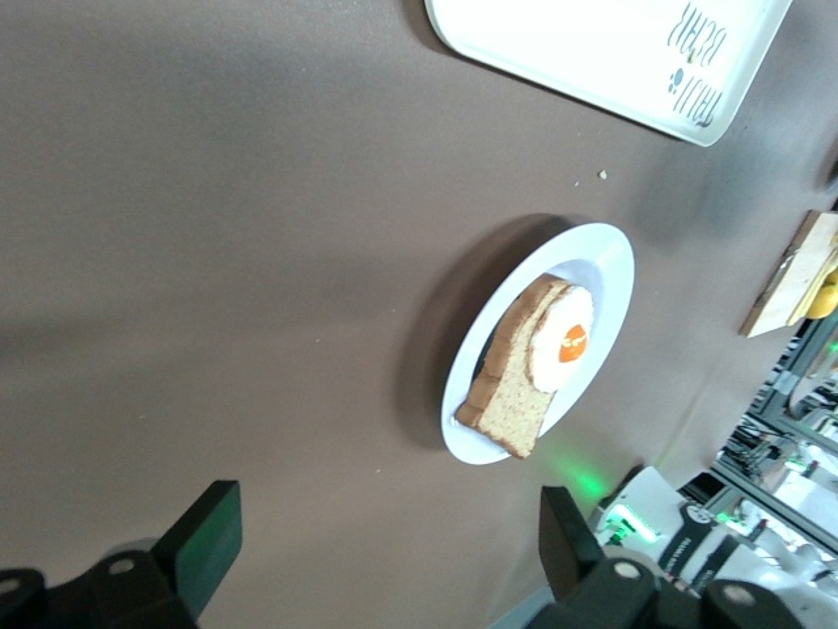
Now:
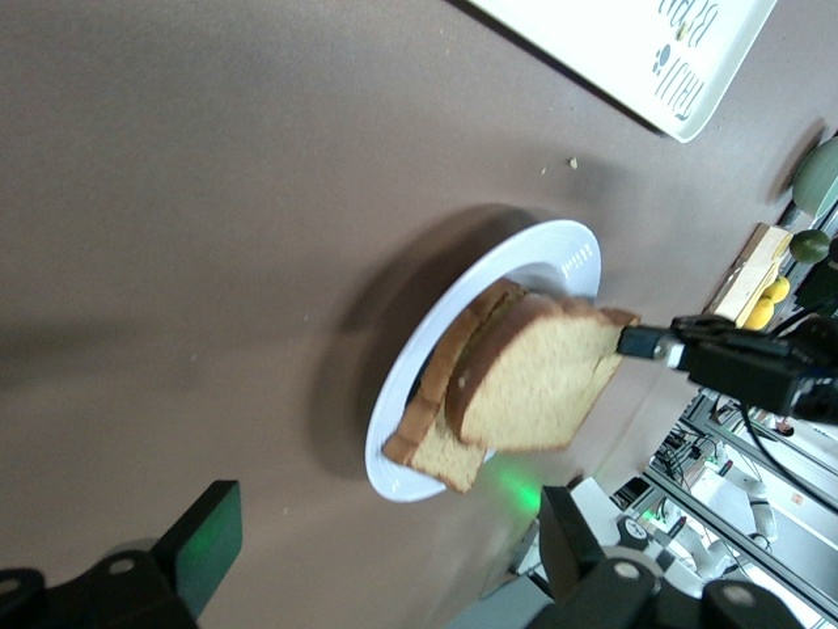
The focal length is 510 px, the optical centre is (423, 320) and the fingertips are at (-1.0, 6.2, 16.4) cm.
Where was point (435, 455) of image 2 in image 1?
[498, 422]
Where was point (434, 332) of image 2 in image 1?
[491, 319]
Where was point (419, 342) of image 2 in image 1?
[479, 328]
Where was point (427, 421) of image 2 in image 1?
[490, 392]
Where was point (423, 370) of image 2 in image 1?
[485, 351]
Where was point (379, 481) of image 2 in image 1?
[452, 442]
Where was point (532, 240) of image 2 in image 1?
[569, 241]
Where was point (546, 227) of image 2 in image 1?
[581, 229]
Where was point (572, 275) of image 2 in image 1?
[608, 270]
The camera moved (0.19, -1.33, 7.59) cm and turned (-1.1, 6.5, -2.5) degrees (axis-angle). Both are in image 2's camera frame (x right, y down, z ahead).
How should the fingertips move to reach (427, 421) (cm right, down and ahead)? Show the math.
Same point in image 1: (490, 392)
Lens distortion: small
With the camera's turn undone = (490, 392) rotated by (1.1, -6.5, 2.5) degrees = (429, 383)
Shift in y = 383 − 421 = -38 px
Pixels from centre = 383 − 320 = 63 px
Depth = (focal length × move down − pixels from centre × move ahead) ÷ shift = (510 × (-1.33) − 63 × 7.59) ÷ (-38) = (-678.3 − 478.17) ÷ (-38) = -1156.47 ÷ (-38) = 30.4 cm
Right of the camera = (x − centre x) × depth ÷ focal length = (427 − 423) × 30.4 ÷ 510 = 0.2 cm
Down from the camera = (y − centre y) × depth ÷ focal length = (421 − 320) × 30.4 ÷ 510 = 6.0 cm
From the fingertips = (right, down, depth) − fingertips = (0.2, 6.0, 30.4) − (-1.0, 6.2, 16.4) = (1.2, -0.2, 14.0) cm
Would closing now pinch that exact spot? no
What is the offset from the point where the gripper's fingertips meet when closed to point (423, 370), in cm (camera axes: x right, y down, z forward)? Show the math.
Same point in image 1: (485, 351)
Lens distortion: small
With the camera's turn undone = (485, 351) rotated by (1.1, -6.5, 2.5) degrees = (426, 342)
Shift in y = 342 − 370 = -28 px
Pixels from centre = 342 − 320 = 22 px
Depth = (focal length × move down − pixels from centre × move ahead) ÷ shift = (510 × (-1.33) − 22 × 7.59) ÷ (-28) = (-678.3 − 166.98) ÷ (-28) = -845.28 ÷ (-28) = 30.2 cm
Right of the camera = (x − centre x) × depth ÷ focal length = (423 − 423) × 30.2 ÷ 510 = 0.0 cm
Down from the camera = (y − centre y) × depth ÷ focal length = (370 − 320) × 30.2 ÷ 510 = 3.0 cm
From the fingertips = (right, down, depth) − fingertips = (0.0, 3.0, 30.2) − (-1.0, 6.2, 16.4) = (1.0, -3.2, 13.8) cm
Would closing now pinch that exact spot? no
